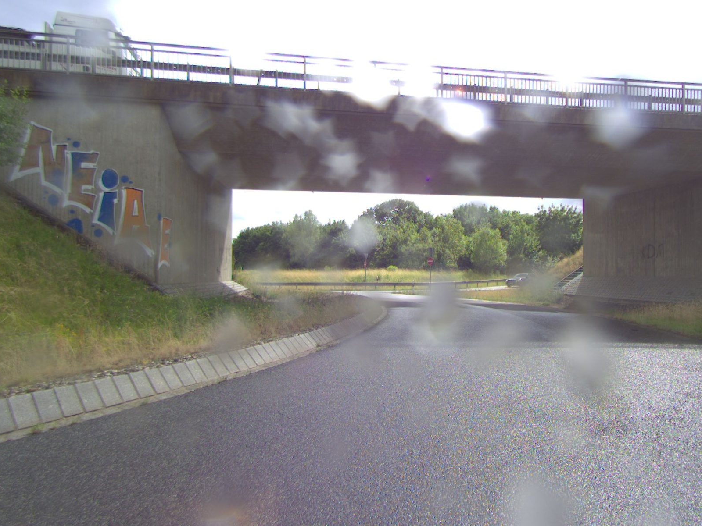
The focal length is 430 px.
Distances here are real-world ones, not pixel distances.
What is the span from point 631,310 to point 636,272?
7.06 m

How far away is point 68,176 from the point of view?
494 inches

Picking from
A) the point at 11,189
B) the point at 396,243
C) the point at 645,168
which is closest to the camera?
the point at 11,189

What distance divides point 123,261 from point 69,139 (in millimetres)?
3634

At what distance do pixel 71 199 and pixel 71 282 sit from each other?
4.51 meters

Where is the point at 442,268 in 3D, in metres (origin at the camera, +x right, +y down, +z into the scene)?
(13.13, 0.78, 61.21)

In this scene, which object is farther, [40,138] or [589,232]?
[589,232]

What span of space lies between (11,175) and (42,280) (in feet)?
18.2

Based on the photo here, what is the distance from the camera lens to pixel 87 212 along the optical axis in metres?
12.6

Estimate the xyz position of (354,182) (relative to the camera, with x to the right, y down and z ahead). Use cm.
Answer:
(22, -373, 2084)

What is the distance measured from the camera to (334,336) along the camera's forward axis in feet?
28.4

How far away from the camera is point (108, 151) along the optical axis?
12722mm

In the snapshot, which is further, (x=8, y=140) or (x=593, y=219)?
(x=593, y=219)

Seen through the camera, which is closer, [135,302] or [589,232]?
[135,302]

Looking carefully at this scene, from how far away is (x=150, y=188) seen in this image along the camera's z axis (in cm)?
1279

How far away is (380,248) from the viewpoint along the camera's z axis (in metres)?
69.9

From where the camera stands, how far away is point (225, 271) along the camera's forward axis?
23.0 m

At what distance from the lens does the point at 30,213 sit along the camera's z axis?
34.8ft

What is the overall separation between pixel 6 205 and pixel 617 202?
25.6m

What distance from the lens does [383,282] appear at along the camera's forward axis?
4942 centimetres

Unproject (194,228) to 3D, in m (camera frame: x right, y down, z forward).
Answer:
(-5.99, -1.29, 17.04)

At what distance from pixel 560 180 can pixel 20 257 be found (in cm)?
1983

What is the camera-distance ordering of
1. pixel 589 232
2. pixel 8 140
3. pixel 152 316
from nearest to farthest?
pixel 152 316
pixel 8 140
pixel 589 232
